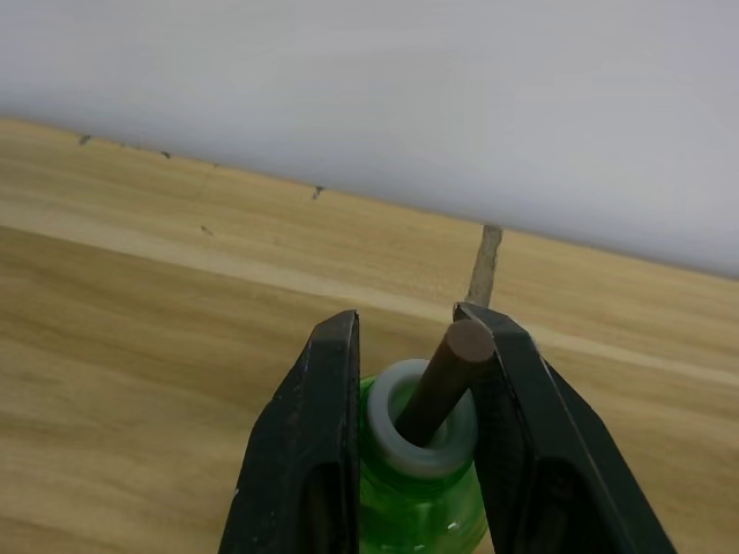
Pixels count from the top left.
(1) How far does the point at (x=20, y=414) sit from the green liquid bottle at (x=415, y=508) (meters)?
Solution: 0.111m.
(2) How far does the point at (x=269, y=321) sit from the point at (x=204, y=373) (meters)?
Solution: 0.028m.
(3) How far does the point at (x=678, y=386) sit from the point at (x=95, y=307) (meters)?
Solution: 0.205m.
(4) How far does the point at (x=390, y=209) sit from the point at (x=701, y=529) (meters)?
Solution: 0.154m.
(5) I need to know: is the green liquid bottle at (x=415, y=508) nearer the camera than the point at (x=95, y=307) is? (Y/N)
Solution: Y.
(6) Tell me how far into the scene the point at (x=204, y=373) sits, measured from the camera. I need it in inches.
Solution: 5.5in.
